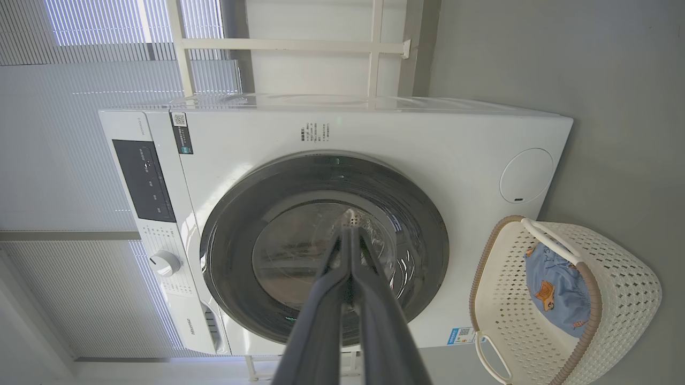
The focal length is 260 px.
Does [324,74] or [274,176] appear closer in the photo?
[274,176]

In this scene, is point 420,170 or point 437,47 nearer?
point 420,170

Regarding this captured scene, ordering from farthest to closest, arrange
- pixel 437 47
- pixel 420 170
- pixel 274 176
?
pixel 437 47 > pixel 420 170 > pixel 274 176

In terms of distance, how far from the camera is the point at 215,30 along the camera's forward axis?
1.093m

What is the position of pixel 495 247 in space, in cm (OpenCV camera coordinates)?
(30.4, 10.7, 51.8)

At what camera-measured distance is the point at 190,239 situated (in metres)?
0.501

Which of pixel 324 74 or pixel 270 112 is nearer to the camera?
pixel 270 112

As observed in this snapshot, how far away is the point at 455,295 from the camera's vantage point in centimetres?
60.4

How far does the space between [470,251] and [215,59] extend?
1.241 metres

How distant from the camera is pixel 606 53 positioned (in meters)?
0.409

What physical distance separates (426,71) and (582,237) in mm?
893

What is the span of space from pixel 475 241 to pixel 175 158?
0.588m

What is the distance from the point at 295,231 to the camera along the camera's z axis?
20.57 inches

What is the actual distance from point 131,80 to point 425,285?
150.5 centimetres

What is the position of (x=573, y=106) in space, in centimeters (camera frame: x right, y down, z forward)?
(43.1, -16.2, 47.4)

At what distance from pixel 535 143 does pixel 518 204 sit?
0.123m

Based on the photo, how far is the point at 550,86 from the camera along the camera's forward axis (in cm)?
52.5

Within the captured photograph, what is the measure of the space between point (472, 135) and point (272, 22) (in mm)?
1047

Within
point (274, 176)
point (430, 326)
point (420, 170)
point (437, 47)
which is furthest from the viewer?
point (437, 47)

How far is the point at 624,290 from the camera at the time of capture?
1.035 feet

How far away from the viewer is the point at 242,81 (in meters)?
1.192

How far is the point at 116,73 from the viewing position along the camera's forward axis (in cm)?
117.6

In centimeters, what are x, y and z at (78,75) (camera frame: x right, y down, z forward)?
(-119.7, -53.8, 113.6)
